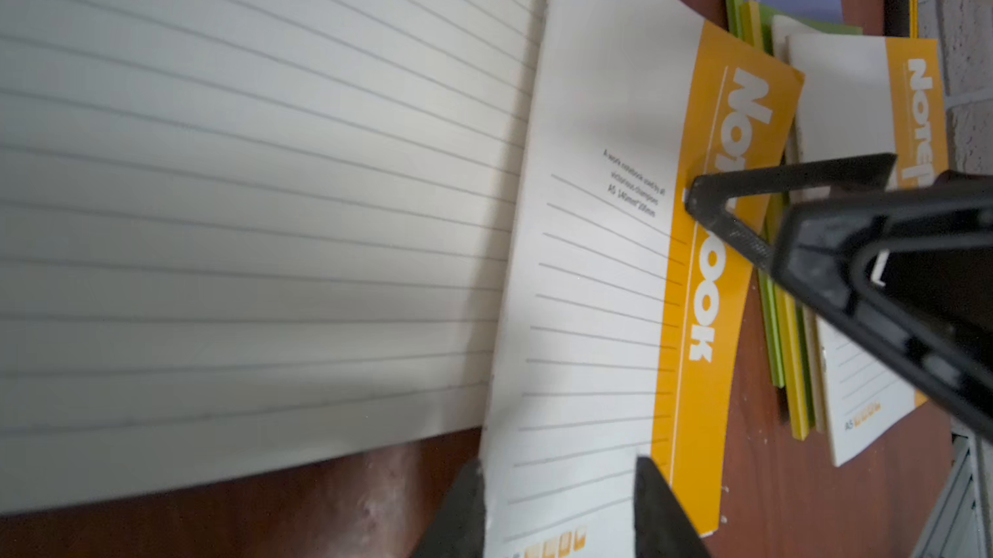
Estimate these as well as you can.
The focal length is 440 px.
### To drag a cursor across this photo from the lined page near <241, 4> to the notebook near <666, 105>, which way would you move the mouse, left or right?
Right

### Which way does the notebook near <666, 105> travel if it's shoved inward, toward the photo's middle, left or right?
Left

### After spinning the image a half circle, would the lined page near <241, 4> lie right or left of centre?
Right

